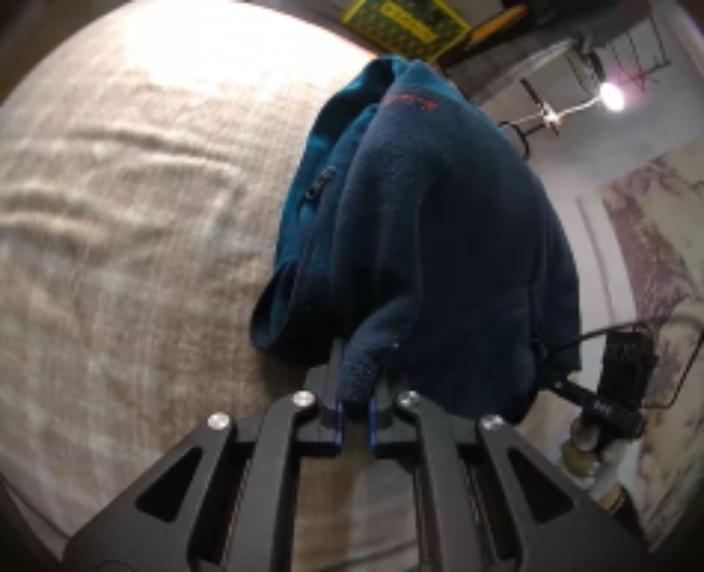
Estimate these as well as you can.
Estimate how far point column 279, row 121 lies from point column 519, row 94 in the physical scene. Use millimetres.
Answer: approx. 1622 millimeters
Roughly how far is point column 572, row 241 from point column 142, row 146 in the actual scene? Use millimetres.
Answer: approx. 1532 millimeters
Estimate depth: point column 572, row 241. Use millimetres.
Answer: approx. 1025 millimeters
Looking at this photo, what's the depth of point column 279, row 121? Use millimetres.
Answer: approx. 171 millimeters
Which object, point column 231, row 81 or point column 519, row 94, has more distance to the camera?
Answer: point column 519, row 94
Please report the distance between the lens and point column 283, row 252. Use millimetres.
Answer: approx. 135 millimeters
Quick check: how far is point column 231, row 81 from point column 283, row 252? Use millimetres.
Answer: approx. 162 millimeters
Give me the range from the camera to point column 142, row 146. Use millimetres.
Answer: approx. 110 millimeters
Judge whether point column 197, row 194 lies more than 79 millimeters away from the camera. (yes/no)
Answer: yes
